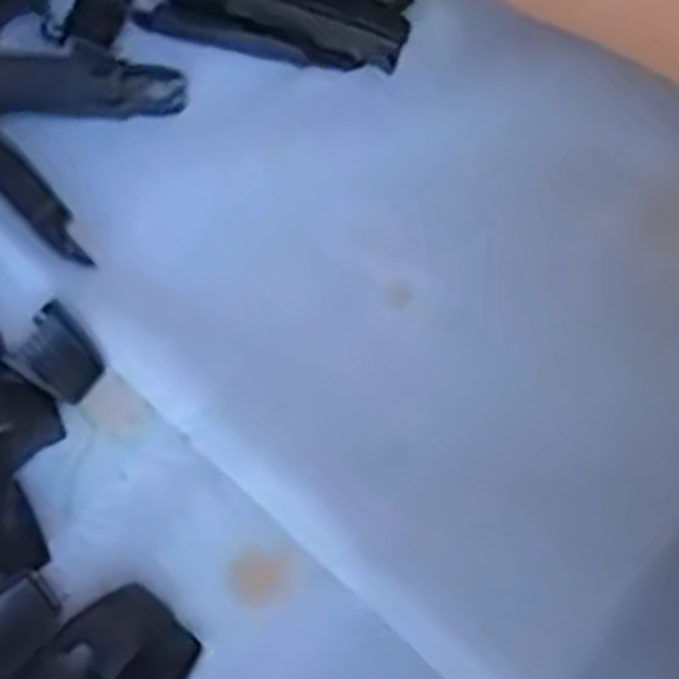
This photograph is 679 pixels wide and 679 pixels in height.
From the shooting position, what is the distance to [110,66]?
1.100 feet

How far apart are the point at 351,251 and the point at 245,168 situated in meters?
0.036

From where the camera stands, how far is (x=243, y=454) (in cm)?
30.6

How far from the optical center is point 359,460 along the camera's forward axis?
1.007ft

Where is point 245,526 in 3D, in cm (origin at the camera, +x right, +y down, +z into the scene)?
(-2.2, 4.3, 30.4)

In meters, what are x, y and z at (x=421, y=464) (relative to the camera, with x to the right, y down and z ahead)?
(0.019, 0.029, 0.308)

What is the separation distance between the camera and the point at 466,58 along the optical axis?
1.123ft

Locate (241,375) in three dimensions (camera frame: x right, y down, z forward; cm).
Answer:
(-2.4, 0.8, 31.1)

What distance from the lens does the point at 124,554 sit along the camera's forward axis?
300 mm

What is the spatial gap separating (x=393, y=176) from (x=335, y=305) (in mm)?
41

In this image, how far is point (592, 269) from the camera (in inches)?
12.96

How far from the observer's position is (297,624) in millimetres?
298

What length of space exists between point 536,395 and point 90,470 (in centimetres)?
11.0

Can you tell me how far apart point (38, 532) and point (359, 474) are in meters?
0.076

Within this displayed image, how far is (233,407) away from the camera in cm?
30.8

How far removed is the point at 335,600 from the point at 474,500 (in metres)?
0.040

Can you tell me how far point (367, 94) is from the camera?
0.341 meters

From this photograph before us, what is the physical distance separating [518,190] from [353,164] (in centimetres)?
4.4
